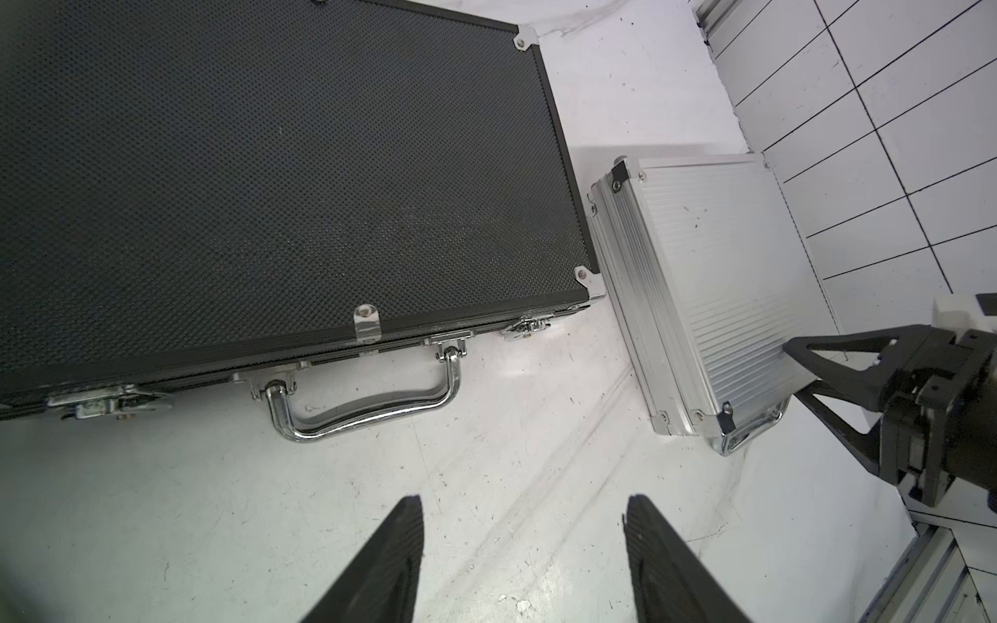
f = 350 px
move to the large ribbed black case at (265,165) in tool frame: left 0.116 m, up 0.071 m and forward 0.116 m
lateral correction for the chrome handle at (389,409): left
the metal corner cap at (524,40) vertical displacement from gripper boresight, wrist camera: up 0.138 m
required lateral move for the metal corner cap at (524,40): right
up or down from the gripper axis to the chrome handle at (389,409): down
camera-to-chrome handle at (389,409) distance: 0.212 m
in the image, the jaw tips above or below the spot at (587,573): above
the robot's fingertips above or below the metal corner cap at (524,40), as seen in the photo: below
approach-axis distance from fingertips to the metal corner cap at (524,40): 0.241 m
